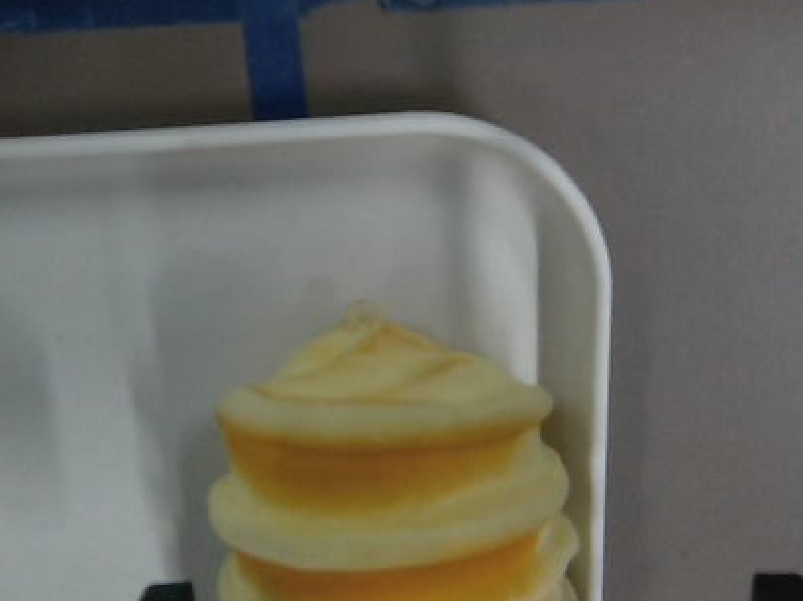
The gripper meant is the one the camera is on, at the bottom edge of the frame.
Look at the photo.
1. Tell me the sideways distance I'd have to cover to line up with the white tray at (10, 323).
3.4 in to the left
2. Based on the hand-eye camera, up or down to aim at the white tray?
up
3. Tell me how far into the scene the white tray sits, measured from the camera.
6.8 in
